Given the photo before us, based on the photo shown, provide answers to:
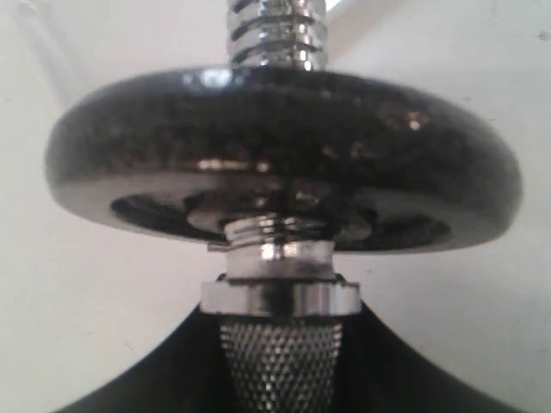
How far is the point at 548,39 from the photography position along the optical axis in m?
0.169

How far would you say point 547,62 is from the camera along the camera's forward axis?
0.168 meters
